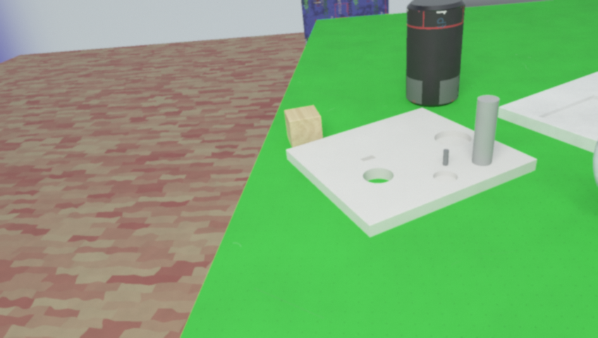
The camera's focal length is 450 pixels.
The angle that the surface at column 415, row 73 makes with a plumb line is 0 deg.
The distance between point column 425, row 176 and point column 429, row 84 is 187 mm.
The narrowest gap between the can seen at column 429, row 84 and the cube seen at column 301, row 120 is 135 mm.
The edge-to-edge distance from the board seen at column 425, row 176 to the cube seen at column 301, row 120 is 7 mm.
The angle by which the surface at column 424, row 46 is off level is 90 deg.
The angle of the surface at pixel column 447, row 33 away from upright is 0 deg.
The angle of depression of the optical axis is 29 deg.
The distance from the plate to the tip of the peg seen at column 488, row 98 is 61 mm.
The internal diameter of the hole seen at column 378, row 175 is 28 mm.
